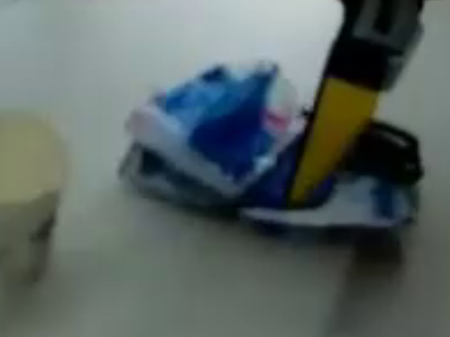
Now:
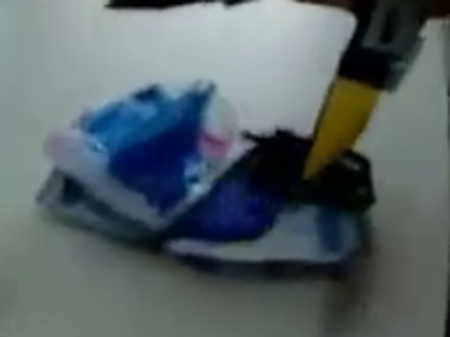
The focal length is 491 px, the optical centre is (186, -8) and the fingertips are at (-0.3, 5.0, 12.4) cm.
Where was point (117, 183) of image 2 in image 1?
[197, 155]
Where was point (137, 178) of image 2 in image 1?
[213, 151]
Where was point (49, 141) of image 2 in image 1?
[131, 118]
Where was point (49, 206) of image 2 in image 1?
[130, 178]
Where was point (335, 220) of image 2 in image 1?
[389, 190]
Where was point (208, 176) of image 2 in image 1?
[273, 150]
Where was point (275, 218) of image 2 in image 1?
[334, 188]
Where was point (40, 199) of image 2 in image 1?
[121, 172]
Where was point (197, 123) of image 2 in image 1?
[261, 102]
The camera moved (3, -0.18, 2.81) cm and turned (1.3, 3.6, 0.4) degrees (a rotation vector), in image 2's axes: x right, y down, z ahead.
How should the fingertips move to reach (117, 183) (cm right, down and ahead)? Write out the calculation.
Same point in image 1: (197, 155)
Lens distortion: too large to triangulate
Depth: about 28.4 cm
Right of the camera: about -4.2 cm
Down from the camera: about 11.8 cm
Offset = (right, down, depth) - fingertips = (-4.2, 11.8, 28.4) - (-0.3, 5.0, 12.4) = (-3.9, 6.8, 16.0) cm
Between the fingers? no
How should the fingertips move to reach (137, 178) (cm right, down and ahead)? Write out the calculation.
Same point in image 1: (213, 151)
Lens distortion: too large to triangulate
Depth: about 29.8 cm
Right of the camera: about -3.1 cm
Down from the camera: about 12.0 cm
Offset = (right, down, depth) - fingertips = (-3.1, 12.0, 29.8) - (-0.3, 5.0, 12.4) = (-2.8, 7.0, 17.4) cm
Between the fingers? no
